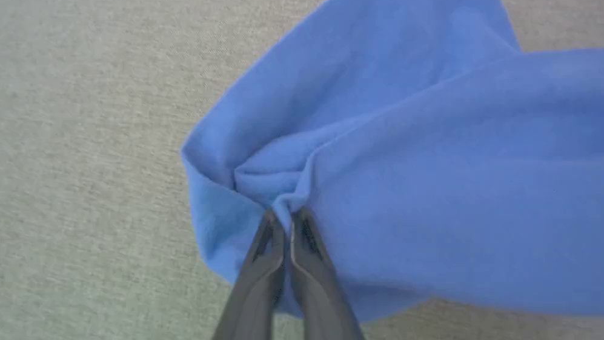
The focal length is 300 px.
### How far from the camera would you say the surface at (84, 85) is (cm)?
14.8 cm

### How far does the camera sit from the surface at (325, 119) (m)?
0.129 m

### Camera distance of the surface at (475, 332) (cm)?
11.0 cm

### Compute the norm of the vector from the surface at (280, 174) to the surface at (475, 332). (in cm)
9.4 cm

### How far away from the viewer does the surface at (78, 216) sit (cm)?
12.6 cm

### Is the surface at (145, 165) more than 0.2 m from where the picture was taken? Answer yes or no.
no

